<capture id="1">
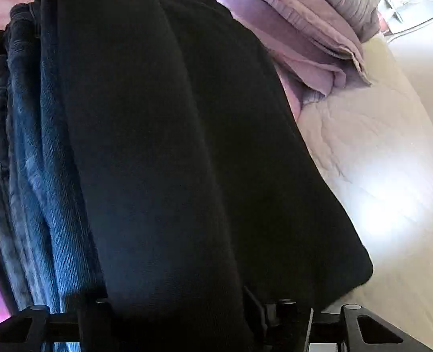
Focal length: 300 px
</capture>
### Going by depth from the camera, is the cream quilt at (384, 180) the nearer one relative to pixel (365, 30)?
yes

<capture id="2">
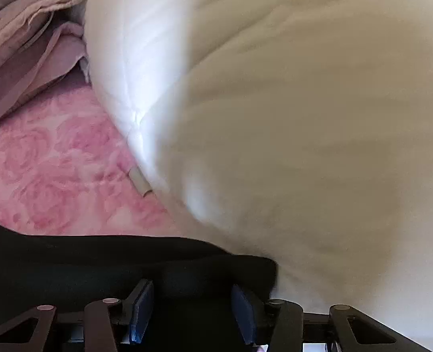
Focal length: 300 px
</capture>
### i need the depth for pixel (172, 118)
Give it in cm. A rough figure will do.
approximately 20 centimetres

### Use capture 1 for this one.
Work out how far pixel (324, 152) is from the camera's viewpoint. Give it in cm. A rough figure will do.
approximately 42 centimetres

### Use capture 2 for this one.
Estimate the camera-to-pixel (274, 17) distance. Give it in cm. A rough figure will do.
approximately 13 centimetres

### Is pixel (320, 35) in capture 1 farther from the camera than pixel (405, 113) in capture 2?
yes

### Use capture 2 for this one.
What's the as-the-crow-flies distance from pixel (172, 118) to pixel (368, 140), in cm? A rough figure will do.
approximately 13 centimetres

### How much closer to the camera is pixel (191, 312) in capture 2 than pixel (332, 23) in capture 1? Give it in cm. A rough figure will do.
43 centimetres

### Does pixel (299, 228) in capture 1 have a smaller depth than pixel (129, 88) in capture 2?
yes

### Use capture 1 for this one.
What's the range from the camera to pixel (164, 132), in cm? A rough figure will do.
approximately 9 centimetres

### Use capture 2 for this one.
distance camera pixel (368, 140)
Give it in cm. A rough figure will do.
approximately 10 centimetres

